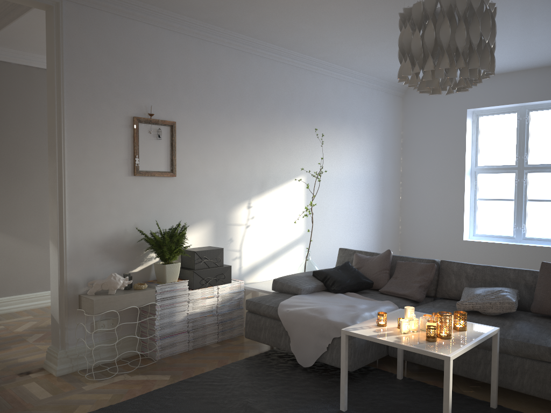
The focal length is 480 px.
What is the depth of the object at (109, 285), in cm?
348.9
